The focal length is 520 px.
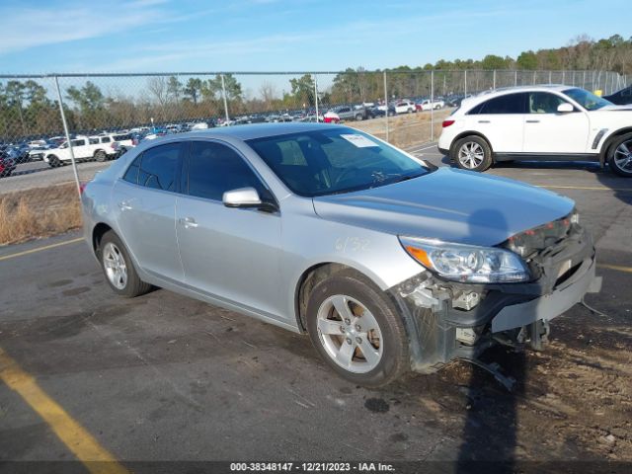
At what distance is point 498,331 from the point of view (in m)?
2.86

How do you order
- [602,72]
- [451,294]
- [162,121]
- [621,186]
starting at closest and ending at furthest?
[451,294]
[621,186]
[162,121]
[602,72]

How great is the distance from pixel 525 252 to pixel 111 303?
12.9ft

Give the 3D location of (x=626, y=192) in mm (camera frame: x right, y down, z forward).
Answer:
(4942, -715, 8289)

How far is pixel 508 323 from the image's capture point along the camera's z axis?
286 cm

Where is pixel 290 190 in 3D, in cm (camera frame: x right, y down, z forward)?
(-17, -33, 362)

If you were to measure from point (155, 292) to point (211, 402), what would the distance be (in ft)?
7.77

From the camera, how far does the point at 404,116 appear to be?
43812 millimetres

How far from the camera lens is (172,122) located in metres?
11.6

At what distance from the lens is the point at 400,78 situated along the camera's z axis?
839 inches

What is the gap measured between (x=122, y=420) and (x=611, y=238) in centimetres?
549

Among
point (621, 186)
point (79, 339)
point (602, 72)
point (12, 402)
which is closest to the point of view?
point (12, 402)

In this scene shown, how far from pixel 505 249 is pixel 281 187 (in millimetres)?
1536

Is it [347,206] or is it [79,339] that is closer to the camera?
[347,206]

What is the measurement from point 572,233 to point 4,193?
14066 mm

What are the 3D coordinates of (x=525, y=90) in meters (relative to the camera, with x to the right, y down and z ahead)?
(4.22, -2.95, 10.47)

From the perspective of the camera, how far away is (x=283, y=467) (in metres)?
2.64

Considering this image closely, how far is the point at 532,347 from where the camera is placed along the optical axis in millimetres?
3189

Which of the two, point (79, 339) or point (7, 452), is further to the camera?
point (79, 339)

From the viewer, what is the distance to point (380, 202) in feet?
11.1

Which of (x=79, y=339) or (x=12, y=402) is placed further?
(x=79, y=339)

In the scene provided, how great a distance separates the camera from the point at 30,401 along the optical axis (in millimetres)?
3473

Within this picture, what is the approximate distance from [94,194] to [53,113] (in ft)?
17.9
